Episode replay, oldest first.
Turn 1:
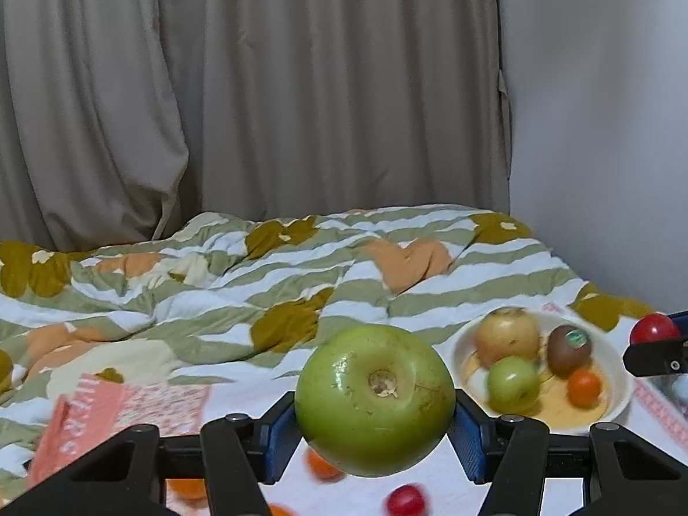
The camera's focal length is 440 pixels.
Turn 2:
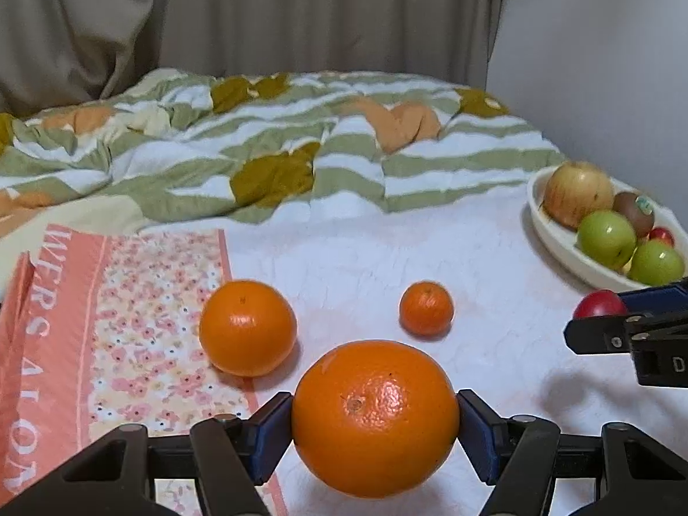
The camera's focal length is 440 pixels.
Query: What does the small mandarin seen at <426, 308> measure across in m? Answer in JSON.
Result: {"value_m": 0.037}
